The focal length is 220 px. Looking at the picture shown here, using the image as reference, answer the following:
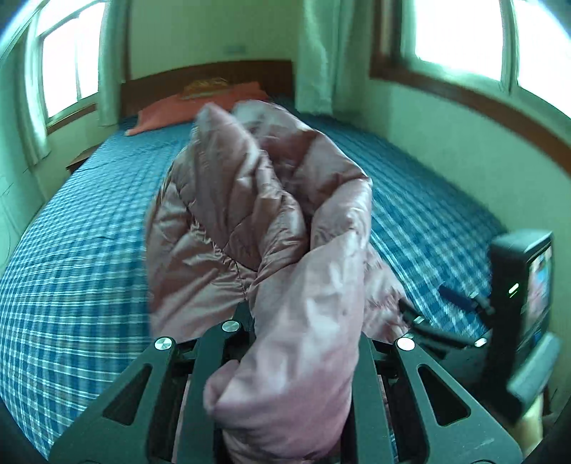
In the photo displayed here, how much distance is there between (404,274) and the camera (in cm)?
32.9

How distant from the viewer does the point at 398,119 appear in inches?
31.72

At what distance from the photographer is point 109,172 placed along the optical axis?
64.6 cm

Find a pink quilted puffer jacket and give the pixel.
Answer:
[249,213]

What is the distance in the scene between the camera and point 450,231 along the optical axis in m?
0.419

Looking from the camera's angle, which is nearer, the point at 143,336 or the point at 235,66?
the point at 143,336

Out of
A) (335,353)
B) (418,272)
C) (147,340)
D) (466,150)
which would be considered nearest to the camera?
(335,353)

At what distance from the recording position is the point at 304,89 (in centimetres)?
95.4

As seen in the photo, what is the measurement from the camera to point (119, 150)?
85.5 centimetres

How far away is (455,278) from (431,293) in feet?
0.270

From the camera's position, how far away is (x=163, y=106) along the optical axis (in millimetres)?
1220

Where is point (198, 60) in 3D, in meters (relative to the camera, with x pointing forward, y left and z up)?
(1.332, 0.737, 1.451)

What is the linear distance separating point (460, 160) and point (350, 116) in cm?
70.9

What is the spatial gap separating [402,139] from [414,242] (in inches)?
26.15

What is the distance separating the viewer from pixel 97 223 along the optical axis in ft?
1.331

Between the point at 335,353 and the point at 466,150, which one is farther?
the point at 466,150

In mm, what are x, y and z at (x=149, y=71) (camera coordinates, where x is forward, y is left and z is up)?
(1226, 1161, 1370)

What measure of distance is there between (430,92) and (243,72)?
1.506 metres
